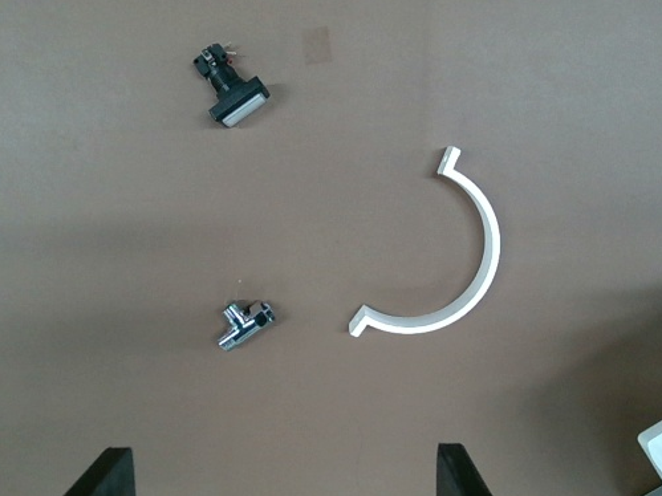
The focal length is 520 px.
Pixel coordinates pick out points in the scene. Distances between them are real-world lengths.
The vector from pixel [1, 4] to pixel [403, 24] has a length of 34 centimetres.
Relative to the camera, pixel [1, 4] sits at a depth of 44 centimetres.
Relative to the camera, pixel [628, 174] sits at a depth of 48 centimetres.
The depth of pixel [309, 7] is 44 centimetres.
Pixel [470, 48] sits 45 centimetres from the camera.
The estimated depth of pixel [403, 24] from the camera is 45 centimetres.
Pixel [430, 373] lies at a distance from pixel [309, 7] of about 36 centimetres.
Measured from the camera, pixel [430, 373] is 51 centimetres away.
